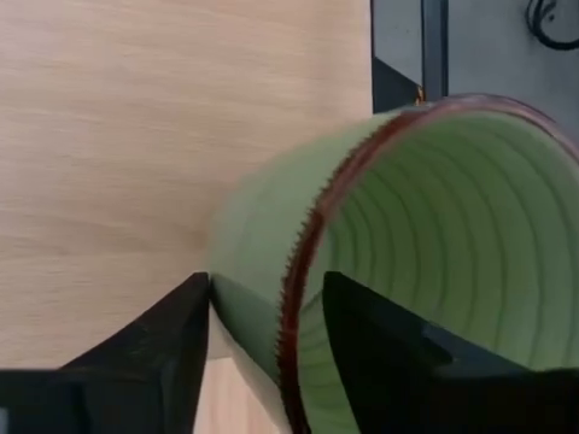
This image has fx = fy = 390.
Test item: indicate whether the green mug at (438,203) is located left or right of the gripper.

right

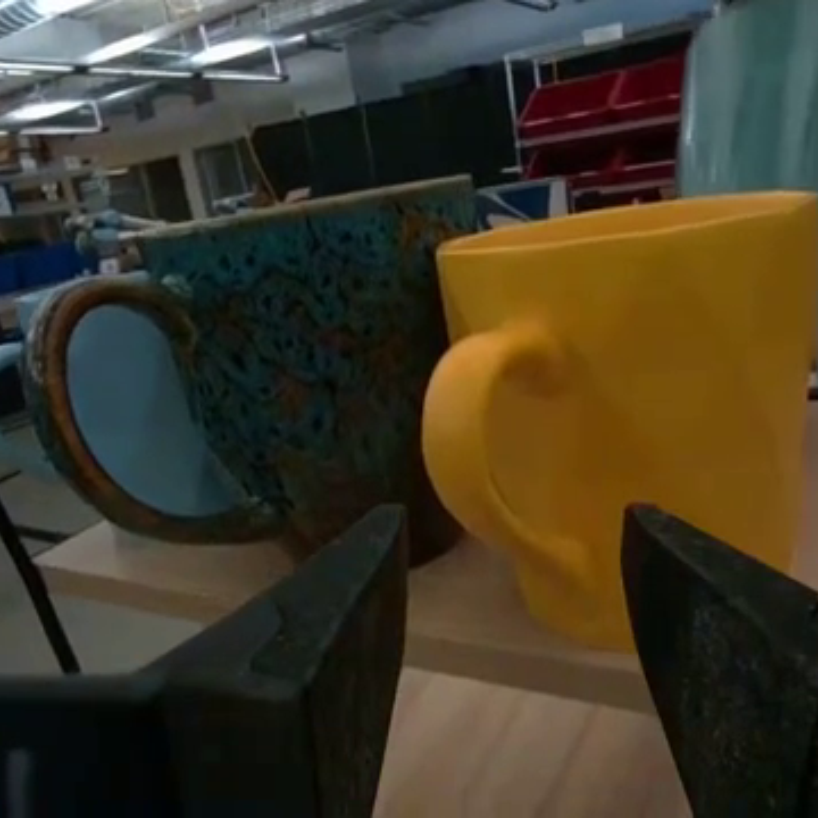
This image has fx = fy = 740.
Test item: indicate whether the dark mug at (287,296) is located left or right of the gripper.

left

